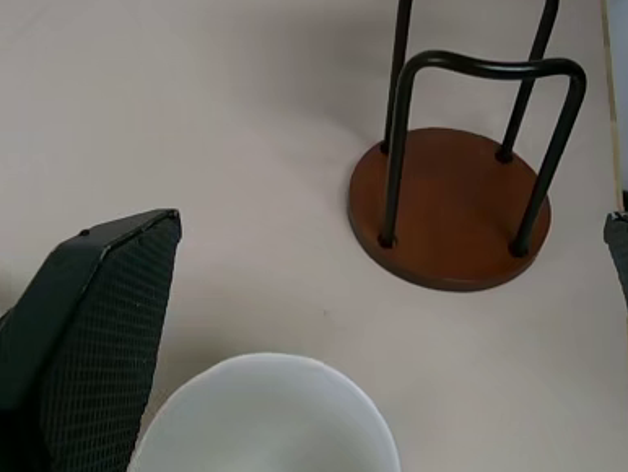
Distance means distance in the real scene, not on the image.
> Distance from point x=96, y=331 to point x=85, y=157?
31.1cm
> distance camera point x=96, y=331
7.3cm
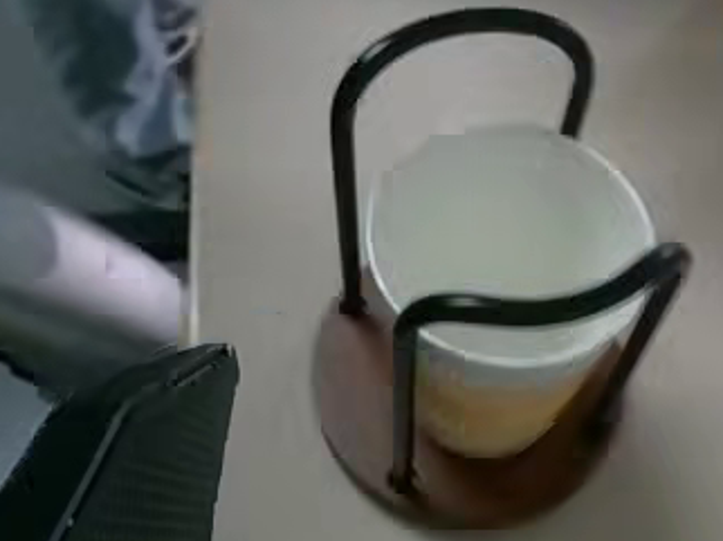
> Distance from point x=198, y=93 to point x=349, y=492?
18.4cm
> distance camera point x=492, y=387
22.5cm
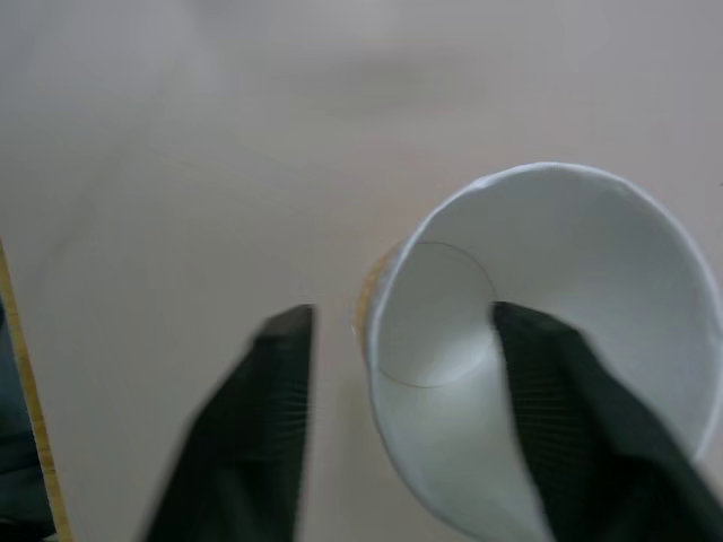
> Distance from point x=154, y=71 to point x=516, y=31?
14.1cm
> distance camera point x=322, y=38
16.7cm
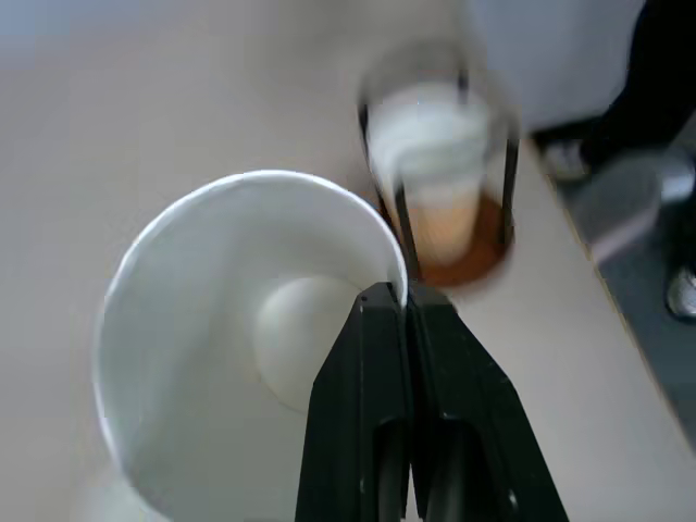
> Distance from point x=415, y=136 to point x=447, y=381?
18.2cm
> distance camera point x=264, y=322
15.3cm
